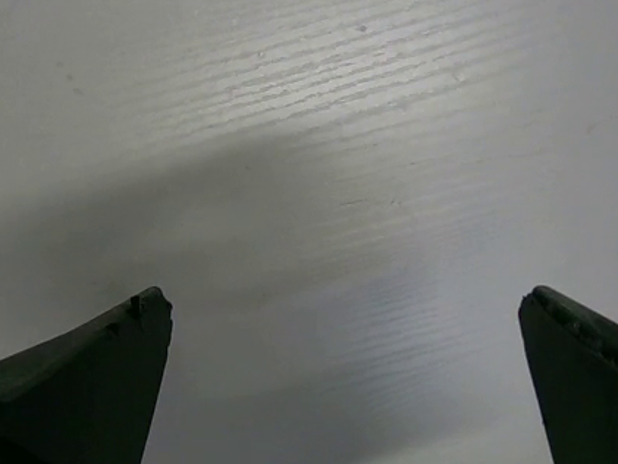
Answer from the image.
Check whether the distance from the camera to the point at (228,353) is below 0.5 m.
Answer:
yes
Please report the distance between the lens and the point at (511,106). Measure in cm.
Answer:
20.5 cm
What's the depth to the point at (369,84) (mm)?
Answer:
200 mm
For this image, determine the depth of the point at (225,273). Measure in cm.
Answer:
20.7 cm
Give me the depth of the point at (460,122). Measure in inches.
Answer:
8.1 in
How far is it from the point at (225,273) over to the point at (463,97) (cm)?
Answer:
10.6 cm
